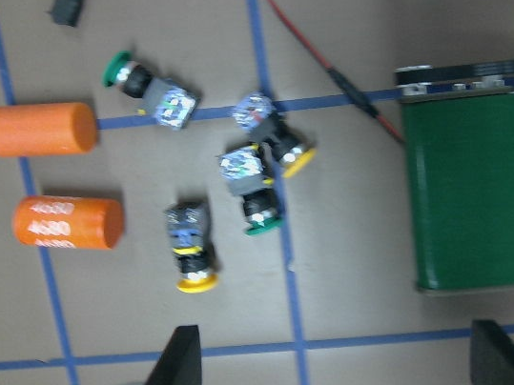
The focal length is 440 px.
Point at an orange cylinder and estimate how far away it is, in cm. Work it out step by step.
Pixel: (60, 129)
Endpoints: (41, 104), (43, 154)
Apparent size = √((43 − 41)² + (154 − 104)²) = 50 px
Actual size ≈ 4.3 cm
Distance = focal length × actual size / apparent size = 440 × 4.3 / 50 = 37.8 cm
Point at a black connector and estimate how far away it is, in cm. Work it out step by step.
Pixel: (67, 10)
Endpoints: (56, 0), (81, 7)
Apparent size = √((81 − 56)² + (7 − 0)²) = 26 px
Actual size ≈ 2.2 cm
Distance = focal length × actual size / apparent size = 440 × 2.2 / 26 = 37.2 cm
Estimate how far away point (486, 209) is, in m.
0.357
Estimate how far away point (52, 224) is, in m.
0.374
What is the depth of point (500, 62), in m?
0.354
